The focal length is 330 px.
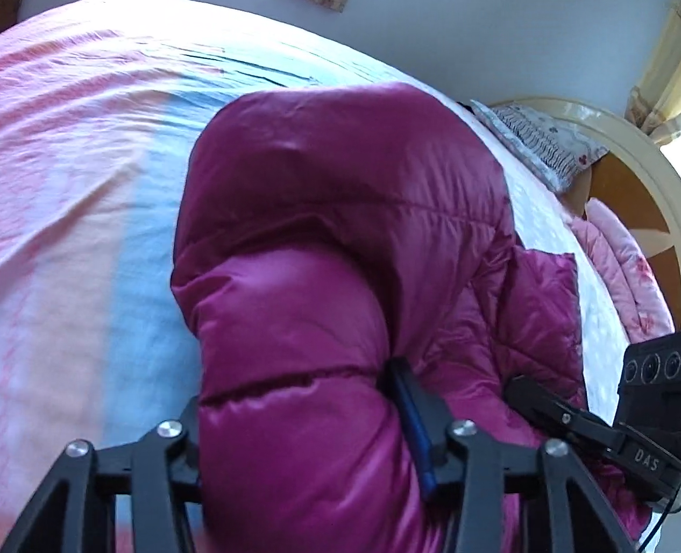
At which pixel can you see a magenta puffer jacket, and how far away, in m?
(336, 239), 0.108 m

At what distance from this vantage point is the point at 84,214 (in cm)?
13.1

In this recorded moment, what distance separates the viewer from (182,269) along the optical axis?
108mm

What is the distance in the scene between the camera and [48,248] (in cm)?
10.9

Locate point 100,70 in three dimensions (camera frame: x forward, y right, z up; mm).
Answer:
(229, -249, 224)

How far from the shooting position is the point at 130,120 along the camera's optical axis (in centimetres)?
20.5

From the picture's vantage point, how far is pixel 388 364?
10.6 centimetres

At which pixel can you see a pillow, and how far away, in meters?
(540, 148), 1.175 meters

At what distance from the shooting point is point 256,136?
0.108 metres

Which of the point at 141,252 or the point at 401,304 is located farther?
the point at 141,252

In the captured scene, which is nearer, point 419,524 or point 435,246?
point 419,524

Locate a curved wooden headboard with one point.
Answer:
[648,196]

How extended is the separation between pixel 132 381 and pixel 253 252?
7.1cm

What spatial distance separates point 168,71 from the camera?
0.943ft

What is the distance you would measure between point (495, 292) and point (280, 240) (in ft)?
0.415

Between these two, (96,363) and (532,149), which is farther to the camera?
(532,149)

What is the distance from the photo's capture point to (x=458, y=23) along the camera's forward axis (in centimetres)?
154.1

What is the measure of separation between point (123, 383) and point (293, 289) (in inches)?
3.12

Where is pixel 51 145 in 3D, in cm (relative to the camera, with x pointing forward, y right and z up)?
(14.8, -19.7, 9.4)

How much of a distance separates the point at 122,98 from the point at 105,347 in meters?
0.246
